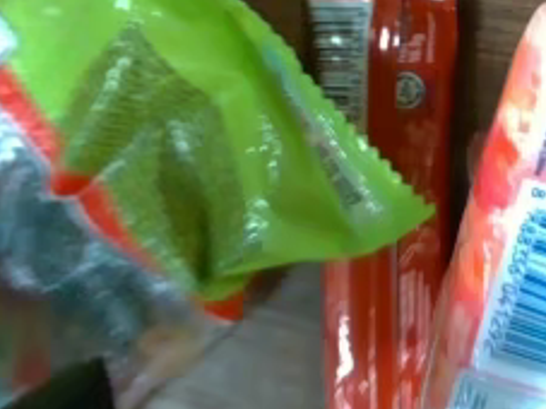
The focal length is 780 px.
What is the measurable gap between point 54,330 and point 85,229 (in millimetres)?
27

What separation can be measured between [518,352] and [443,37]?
70mm

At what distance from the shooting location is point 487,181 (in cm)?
12.0

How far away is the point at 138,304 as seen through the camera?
0.624 ft

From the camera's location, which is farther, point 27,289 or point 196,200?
point 27,289

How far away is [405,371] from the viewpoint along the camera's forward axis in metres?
0.175

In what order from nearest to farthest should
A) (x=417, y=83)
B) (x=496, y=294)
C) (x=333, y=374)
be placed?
(x=496, y=294) → (x=417, y=83) → (x=333, y=374)

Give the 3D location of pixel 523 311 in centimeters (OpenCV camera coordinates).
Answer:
(3.9, 1.7, 11.9)

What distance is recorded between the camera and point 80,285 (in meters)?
0.196

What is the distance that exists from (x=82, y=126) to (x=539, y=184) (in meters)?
0.103

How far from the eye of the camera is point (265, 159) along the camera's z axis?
16.1 cm

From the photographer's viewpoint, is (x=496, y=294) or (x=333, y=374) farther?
(x=333, y=374)

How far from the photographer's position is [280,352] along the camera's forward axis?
0.197m

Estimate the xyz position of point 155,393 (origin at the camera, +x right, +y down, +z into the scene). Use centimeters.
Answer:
(-2.9, 4.8, 21.3)

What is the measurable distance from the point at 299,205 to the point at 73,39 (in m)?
0.060

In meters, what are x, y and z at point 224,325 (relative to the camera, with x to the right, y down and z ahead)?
(-0.010, 0.028, 0.188)

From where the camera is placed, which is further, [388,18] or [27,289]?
[27,289]

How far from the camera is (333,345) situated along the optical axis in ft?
0.594

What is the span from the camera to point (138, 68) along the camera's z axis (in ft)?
0.537

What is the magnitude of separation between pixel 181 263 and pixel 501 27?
8.6 centimetres

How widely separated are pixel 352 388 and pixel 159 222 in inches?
2.22

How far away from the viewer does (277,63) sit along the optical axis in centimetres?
14.2

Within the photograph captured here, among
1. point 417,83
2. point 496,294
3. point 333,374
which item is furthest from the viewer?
point 333,374
